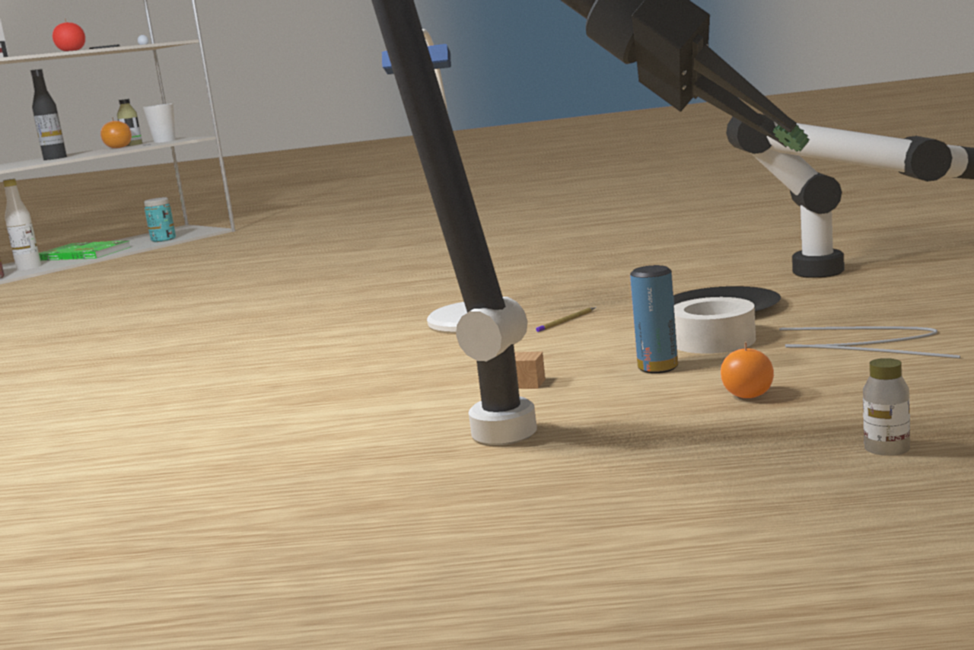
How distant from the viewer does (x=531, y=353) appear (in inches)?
55.14

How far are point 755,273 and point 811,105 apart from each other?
10.724ft

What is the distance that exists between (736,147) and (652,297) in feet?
1.695

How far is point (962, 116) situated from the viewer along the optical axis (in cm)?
376.4

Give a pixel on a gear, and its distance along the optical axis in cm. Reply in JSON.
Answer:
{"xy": [792, 138], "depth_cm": 96.7}

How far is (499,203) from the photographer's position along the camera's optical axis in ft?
9.818

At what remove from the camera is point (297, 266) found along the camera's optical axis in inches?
95.07

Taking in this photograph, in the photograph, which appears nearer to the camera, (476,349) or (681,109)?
(681,109)

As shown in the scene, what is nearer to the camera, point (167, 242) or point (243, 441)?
point (243, 441)

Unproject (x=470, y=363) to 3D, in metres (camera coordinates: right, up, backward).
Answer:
(-0.023, -0.055, -1.523)

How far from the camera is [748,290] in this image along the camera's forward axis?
5.569 ft

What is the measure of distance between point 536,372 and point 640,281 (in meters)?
0.176

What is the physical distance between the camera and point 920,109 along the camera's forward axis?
411.9 centimetres

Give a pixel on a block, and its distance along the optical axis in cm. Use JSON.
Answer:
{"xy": [529, 369], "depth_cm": 137.5}

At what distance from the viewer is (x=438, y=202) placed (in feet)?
3.820

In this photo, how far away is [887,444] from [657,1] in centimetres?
48.3

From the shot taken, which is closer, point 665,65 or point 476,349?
point 665,65

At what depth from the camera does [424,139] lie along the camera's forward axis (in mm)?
1150

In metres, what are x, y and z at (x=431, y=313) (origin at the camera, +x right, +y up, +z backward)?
(-0.091, 0.018, -1.758)
